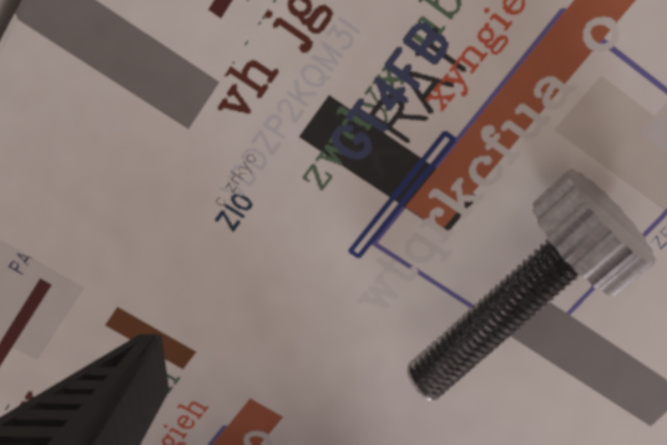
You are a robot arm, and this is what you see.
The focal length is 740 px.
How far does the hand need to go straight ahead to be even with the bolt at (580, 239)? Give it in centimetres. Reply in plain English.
Looking down the gripper's axis, the fingertips are behind the bolt at (580, 239) by 3.7 centimetres.
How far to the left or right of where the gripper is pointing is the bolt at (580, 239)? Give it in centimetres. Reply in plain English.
In the left-right direction, the bolt at (580, 239) is displaced from the claw by 2.9 centimetres to the right.
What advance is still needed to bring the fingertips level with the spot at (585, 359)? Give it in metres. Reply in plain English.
Only counting the approach direction, the spot at (585, 359) is forward of the fingertip plane by 0.065 metres.
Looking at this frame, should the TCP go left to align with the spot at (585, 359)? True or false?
False
